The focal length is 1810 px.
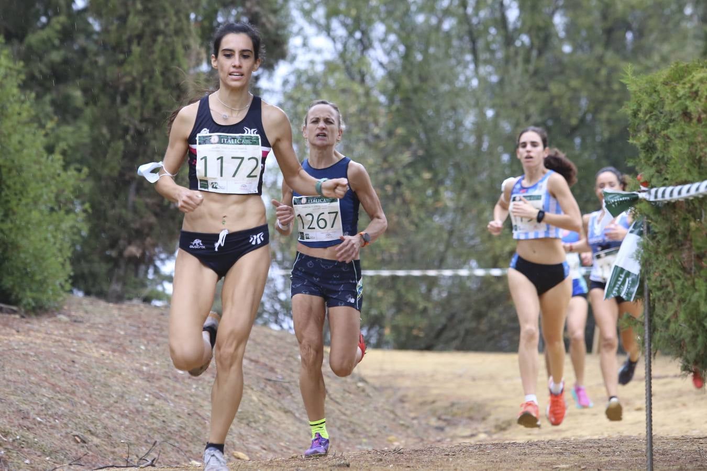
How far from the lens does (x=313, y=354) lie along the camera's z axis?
1173 cm

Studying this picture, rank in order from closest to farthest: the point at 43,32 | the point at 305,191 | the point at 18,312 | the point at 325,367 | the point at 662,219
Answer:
the point at 662,219, the point at 305,191, the point at 18,312, the point at 325,367, the point at 43,32

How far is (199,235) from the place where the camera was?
10.0 meters

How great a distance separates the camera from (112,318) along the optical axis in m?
20.6

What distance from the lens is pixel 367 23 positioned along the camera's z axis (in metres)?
54.5

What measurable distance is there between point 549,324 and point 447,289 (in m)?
28.8

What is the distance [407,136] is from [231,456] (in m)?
35.9

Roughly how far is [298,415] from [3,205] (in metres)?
3.93

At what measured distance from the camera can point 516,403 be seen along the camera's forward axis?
24703 millimetres

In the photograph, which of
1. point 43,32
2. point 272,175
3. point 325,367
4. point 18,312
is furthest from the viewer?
point 272,175

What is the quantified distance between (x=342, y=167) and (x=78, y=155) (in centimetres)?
1819

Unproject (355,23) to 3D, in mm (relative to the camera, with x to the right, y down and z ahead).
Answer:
(72, -6475, 55219)

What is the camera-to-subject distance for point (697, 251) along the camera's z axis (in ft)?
27.6

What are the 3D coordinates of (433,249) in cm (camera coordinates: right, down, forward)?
(196, 35, 4437)

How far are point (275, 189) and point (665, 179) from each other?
99.4 ft

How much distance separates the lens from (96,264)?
2503cm

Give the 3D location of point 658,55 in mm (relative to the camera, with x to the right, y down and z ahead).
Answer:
(8834, -5233, 52531)

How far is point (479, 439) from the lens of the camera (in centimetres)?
2059

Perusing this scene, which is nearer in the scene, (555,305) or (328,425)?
(555,305)

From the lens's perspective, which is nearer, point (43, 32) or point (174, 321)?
point (174, 321)

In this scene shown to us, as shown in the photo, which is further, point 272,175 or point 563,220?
point 272,175

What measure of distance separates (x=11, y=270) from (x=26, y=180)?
40.2 inches

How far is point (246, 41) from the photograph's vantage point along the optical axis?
403 inches
